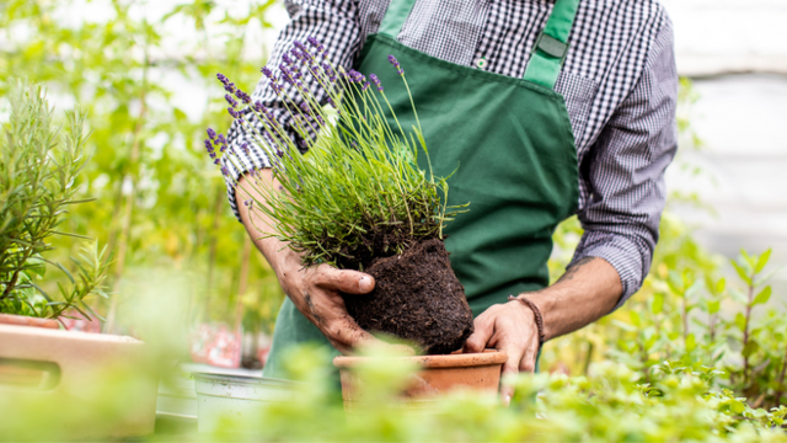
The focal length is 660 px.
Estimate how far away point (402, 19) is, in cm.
93.2
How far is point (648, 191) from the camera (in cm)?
98.5
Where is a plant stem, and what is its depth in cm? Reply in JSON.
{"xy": [129, 199], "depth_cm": 159.1}
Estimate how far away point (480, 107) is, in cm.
89.1
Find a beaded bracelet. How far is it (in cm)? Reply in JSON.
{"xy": [535, 315], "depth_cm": 78.9}
